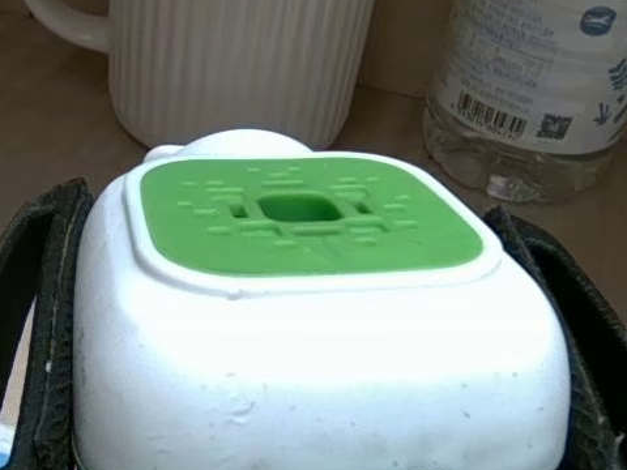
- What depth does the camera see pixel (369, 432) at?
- Around 2.9 inches
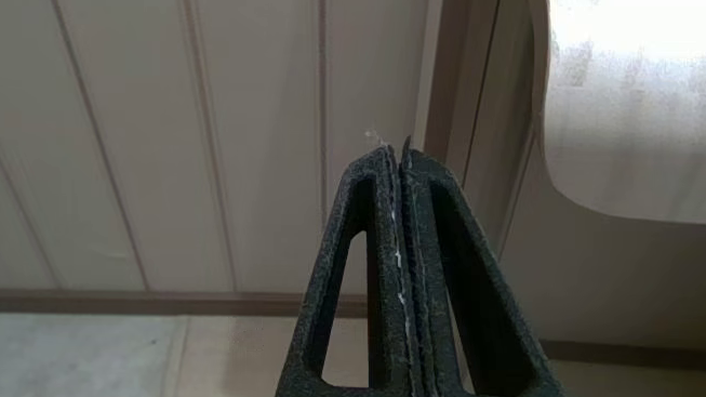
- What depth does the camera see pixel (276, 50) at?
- Around 26.3 inches
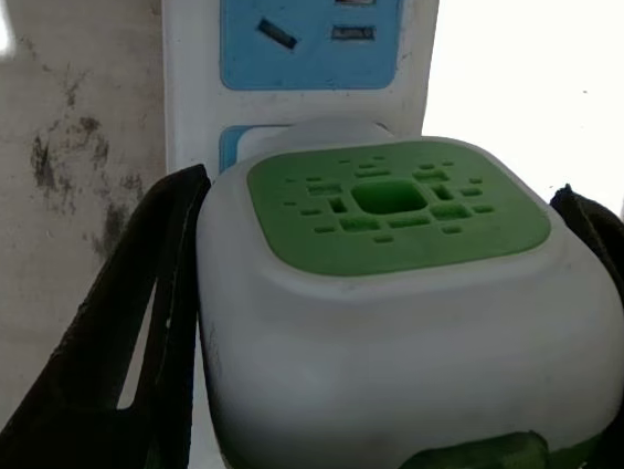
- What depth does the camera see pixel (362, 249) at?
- Around 3.4 inches
